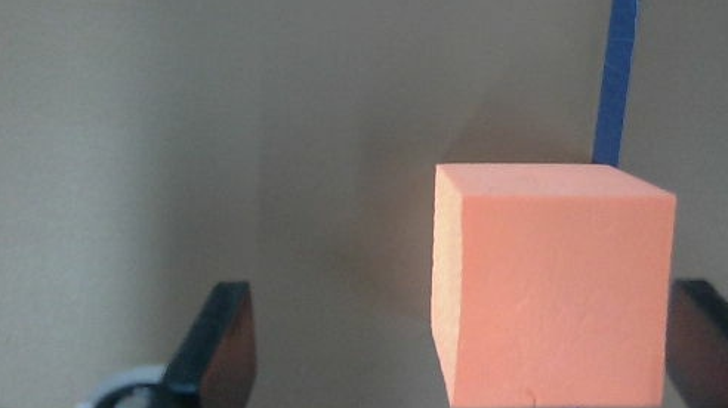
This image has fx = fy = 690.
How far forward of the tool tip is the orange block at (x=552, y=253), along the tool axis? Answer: around 3.2 cm
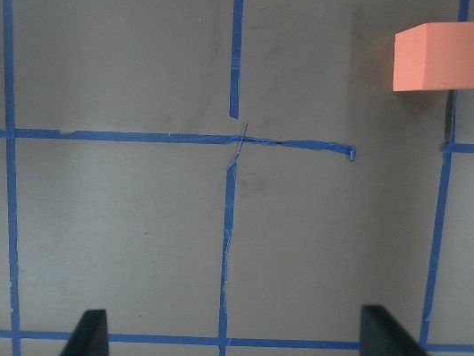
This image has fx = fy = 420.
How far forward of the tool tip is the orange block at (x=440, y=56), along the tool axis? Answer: around 24.0 cm
